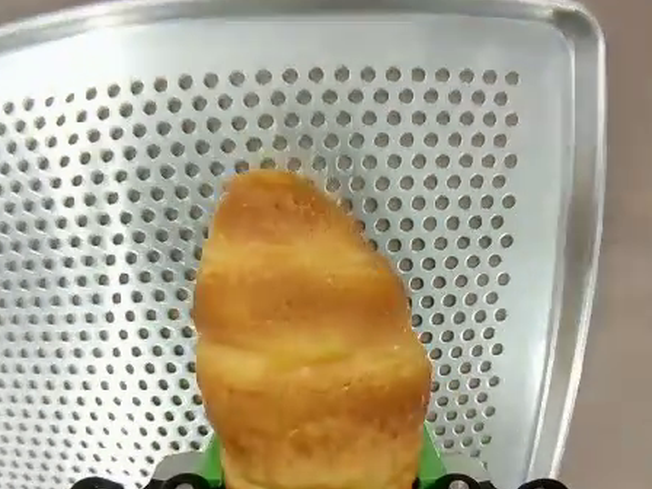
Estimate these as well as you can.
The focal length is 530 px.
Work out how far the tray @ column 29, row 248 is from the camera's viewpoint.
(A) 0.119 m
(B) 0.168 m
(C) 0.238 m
(B) 0.168 m
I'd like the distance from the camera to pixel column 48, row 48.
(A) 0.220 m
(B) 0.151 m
(B) 0.151 m
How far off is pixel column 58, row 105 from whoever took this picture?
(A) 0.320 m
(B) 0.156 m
(B) 0.156 m
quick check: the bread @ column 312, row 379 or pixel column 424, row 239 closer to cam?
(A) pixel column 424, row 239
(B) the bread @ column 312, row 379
(B) the bread @ column 312, row 379
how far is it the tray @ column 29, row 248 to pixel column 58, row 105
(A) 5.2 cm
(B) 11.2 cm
(A) 5.2 cm
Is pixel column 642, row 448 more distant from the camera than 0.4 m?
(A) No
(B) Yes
(A) No
